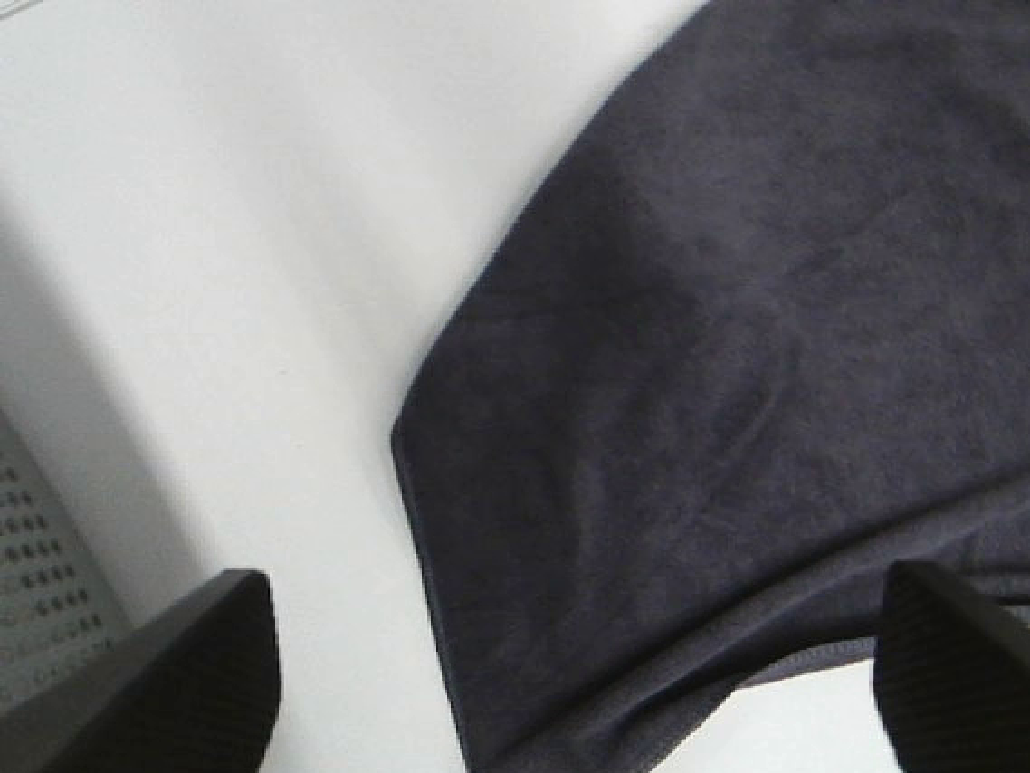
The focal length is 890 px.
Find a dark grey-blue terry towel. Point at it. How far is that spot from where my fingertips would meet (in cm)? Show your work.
Where the fingertips would meet: at (574, 630), depth ≈ 12.1 cm
Dark grey-blue terry towel: at (810, 326), depth ≈ 39.3 cm
Ahead = object depth − fingertip depth = 39.3 − 12.1 = 27.2 cm
Right of the fingertips ≈ 10.3 cm
Down from the fingertips ≈ -6.2 cm
Distance = √(ahead² + right² + down²) = √(27.2² + 10.3² + (-6.2)²) = 29.7 cm
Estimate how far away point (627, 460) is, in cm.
38.3
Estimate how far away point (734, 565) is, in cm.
38.5
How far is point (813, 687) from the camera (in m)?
0.385
